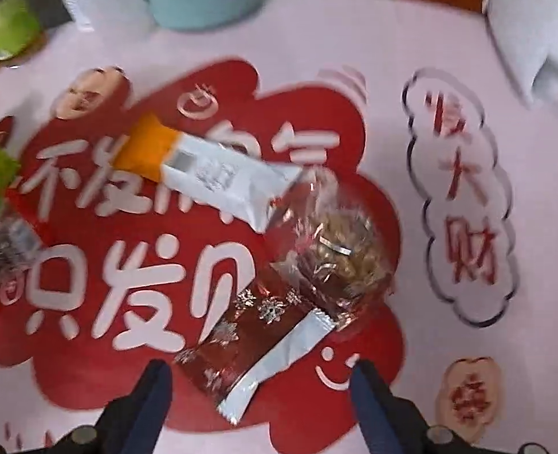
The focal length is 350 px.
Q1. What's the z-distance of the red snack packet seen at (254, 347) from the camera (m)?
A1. It's about 0.185 m away.

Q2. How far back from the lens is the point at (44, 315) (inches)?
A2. Approximately 8.2 in.

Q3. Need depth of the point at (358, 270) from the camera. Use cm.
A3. Somewhere near 18.8 cm.

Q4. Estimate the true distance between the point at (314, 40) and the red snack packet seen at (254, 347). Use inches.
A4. It comes to 10.8 in.

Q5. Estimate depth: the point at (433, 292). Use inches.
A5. That's 8.2 in.

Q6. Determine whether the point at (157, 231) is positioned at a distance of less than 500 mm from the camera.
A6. Yes

